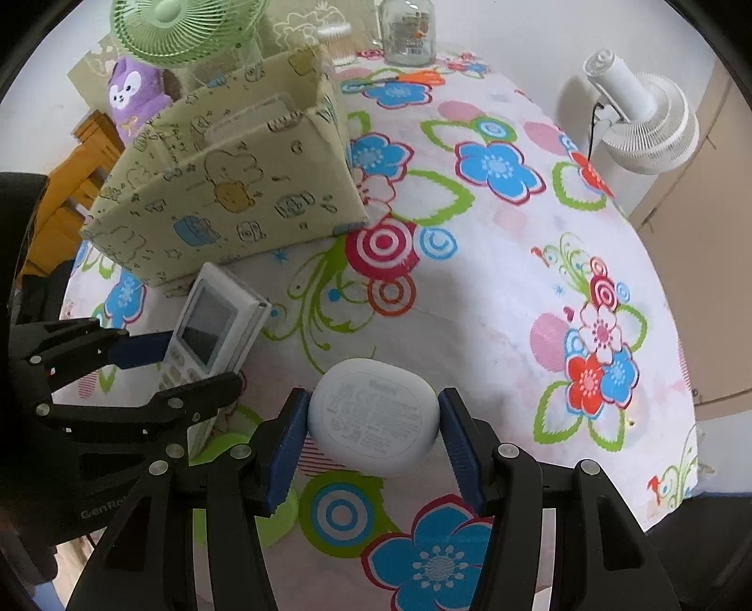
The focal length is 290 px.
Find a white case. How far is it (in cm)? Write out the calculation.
Location: (376, 414)
Opposite edges: (311, 396), (436, 440)
Span in pixels = sqrt((436 - 311)**2 + (440 - 396)**2) = 133 px
True span ~ 4.9 cm
Depth = focal length * true span / span in pixels = 290 * 4.9 / 133 = 10.7 cm
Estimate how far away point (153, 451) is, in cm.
7.3
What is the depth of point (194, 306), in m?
0.137
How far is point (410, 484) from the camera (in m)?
0.139
